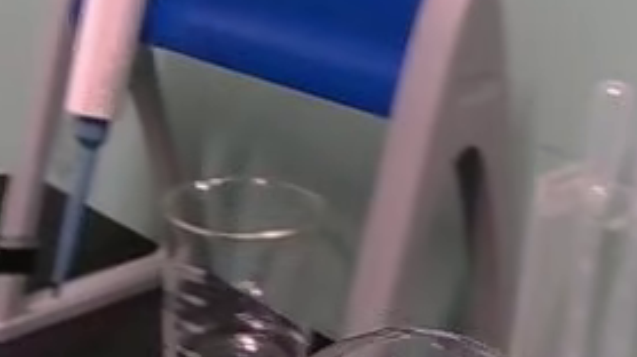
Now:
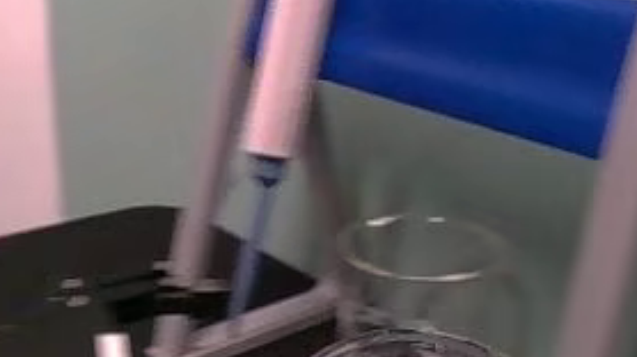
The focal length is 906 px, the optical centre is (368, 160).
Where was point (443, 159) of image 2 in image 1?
[276, 124]
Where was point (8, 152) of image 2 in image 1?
out of view
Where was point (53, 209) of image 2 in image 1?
out of view
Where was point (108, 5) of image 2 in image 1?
out of view
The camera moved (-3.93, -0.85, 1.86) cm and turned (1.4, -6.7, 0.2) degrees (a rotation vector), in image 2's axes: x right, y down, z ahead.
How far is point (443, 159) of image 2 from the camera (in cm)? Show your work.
Same point in image 1: (276, 124)
Lens distortion: small
With the camera's turn undone = (276, 124) rotated by (-1.4, 6.7, -0.2) degrees = (382, 146)
Disparity in x = 382 − 443 = -61 px
Pixels from centre = 382 − 368 = 14 px
Depth = (focal length × move right − pixels from centre × move ahead) ÷ disparity = (906 × (-3.93) − 14 × 1.86) ÷ (-61) = (-3560.58 − 26.04) ÷ (-61) = -3586.62 ÷ (-61) = 58.8 cm
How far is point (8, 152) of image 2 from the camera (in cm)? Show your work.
Same point in image 1: out of view, so can't triangulate
Depth ≈ 105.8 cm
